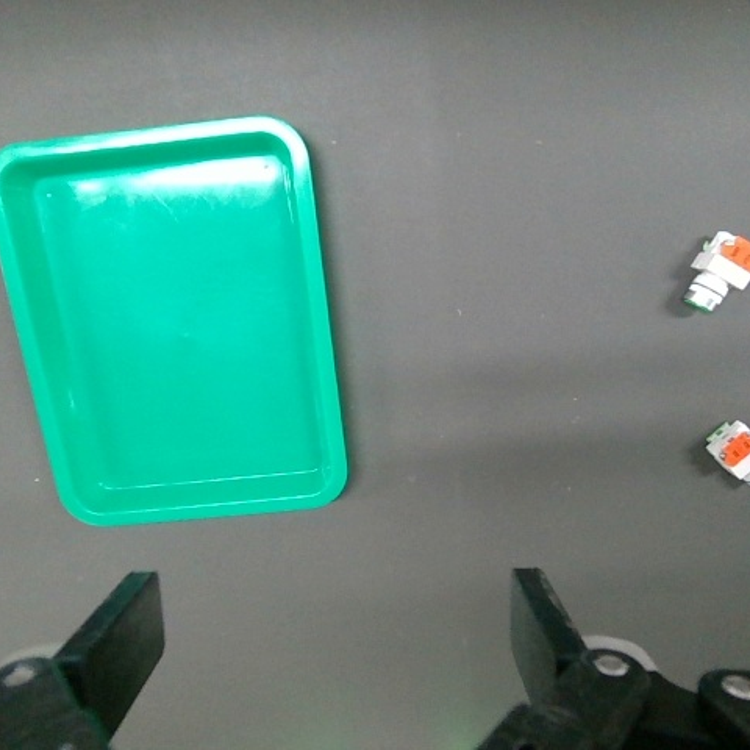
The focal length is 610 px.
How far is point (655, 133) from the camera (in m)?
0.49
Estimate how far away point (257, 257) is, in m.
0.52
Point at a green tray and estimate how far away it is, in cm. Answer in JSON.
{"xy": [158, 249], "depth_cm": 51.9}
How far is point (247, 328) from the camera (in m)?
0.53
